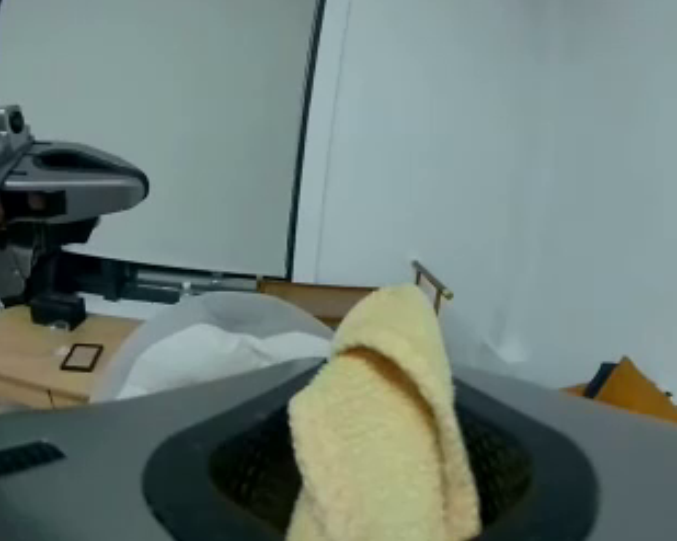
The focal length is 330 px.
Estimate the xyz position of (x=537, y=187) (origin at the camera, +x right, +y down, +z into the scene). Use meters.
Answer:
(0.929, -0.362, 1.331)

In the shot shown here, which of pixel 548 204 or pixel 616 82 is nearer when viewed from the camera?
pixel 616 82

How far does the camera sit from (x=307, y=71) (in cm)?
133.9

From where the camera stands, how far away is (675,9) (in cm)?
52.1

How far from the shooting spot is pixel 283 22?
1263 millimetres

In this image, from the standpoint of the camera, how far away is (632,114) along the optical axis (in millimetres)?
805

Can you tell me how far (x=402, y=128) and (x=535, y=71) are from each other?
783 mm

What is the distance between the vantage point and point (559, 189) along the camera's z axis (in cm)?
120.5

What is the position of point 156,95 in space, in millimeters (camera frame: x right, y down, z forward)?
(-870, -760, 1315)

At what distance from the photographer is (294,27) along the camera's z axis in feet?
4.181

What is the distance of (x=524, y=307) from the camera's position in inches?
57.17

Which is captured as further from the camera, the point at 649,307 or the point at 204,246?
the point at 204,246

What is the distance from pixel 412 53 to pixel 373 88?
24.8 cm

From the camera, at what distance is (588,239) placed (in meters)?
1.068

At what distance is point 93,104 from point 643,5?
94.63 inches

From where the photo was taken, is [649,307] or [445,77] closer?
[649,307]

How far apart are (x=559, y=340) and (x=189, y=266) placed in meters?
1.704

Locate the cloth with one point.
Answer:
[373,452]
